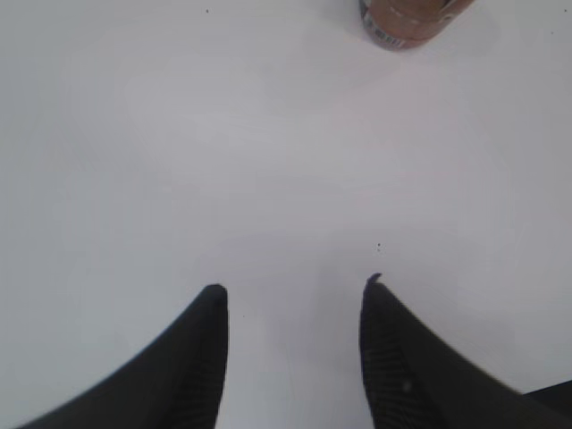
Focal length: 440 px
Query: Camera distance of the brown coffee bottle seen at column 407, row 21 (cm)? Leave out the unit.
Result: 23.8
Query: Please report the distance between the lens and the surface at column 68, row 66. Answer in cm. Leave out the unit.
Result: 28.8
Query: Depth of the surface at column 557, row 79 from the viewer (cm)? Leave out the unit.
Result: 29.0
